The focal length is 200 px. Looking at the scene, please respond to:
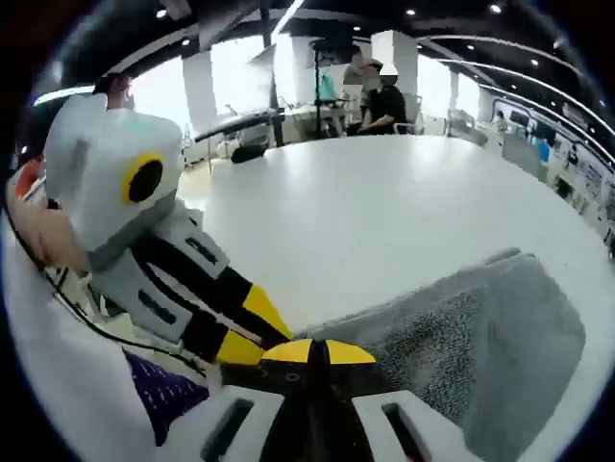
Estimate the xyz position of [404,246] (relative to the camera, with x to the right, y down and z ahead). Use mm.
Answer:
(98, 3, 207)

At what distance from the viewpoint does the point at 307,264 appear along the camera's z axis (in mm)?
200

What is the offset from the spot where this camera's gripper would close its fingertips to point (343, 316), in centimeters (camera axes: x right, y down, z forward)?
(1.2, 0.2, 2.7)

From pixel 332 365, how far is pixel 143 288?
0.107 m

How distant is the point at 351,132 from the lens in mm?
1932

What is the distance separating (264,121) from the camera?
59.7 cm

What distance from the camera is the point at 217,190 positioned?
367mm

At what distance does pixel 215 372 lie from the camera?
117mm

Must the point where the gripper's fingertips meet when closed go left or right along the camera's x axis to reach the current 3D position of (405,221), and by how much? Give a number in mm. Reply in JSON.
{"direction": "right", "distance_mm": 105}

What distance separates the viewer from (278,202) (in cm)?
29.8

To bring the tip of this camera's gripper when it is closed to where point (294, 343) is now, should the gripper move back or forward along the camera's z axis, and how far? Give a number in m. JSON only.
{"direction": "back", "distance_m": 0.028}

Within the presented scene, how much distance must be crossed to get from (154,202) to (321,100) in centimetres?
189.2

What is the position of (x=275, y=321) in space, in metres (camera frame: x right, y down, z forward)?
(-0.027, 0.054, 0.132)

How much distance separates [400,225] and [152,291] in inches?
9.96

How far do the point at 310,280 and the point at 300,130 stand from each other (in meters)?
2.296

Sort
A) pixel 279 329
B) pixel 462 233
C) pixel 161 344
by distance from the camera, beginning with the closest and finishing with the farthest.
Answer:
pixel 161 344 → pixel 279 329 → pixel 462 233

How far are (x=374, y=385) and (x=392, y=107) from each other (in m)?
2.117

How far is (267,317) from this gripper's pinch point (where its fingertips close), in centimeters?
4.4

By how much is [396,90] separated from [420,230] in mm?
1999

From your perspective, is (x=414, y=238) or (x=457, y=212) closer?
(x=414, y=238)

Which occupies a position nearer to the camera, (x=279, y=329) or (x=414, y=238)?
(x=279, y=329)

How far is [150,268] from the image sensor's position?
9.7 cm

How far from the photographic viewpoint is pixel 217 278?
12.4 centimetres

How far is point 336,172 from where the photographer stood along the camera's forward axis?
37.3 centimetres

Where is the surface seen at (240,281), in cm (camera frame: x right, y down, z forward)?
(-5.2, 2.6, 13.4)

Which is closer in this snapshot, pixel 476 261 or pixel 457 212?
pixel 476 261

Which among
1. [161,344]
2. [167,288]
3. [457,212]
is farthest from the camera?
[457,212]
